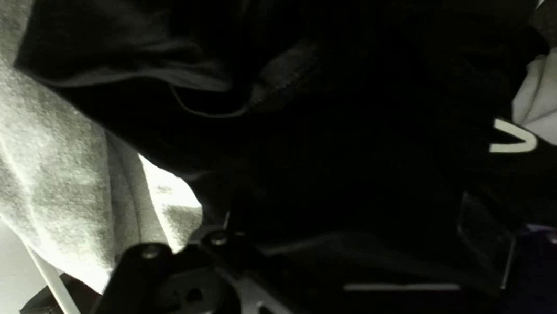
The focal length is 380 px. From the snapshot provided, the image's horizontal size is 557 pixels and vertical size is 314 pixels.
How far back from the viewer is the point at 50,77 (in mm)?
163

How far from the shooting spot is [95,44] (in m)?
0.155

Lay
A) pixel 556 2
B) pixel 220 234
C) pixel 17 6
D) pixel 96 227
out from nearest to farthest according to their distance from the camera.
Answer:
pixel 220 234 < pixel 17 6 < pixel 96 227 < pixel 556 2

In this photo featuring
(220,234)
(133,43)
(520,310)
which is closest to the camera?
(520,310)

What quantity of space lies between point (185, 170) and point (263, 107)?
0.053 m

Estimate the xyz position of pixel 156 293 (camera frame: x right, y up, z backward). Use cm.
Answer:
(-2.9, -3.3, -9.3)

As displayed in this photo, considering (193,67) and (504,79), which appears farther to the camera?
(504,79)

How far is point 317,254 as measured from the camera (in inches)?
7.81

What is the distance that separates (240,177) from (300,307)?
128 millimetres

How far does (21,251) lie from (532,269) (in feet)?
4.547

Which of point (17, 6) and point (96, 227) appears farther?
point (96, 227)

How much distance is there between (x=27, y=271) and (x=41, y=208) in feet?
3.888

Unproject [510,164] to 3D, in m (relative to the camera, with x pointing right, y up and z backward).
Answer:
(0.115, -0.004, -0.189)

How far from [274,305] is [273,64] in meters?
0.117

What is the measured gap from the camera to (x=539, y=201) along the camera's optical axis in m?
0.187

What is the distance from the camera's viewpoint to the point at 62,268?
26.5 centimetres

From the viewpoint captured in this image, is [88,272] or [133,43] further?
[88,272]

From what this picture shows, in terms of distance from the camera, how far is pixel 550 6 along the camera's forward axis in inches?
39.77

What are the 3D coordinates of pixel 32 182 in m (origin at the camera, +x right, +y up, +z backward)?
(-0.148, -0.016, -0.234)

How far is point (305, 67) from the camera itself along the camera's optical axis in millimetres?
178

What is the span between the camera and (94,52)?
0.514 feet

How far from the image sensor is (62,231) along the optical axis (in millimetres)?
239

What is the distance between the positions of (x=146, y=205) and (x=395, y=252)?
0.163 meters
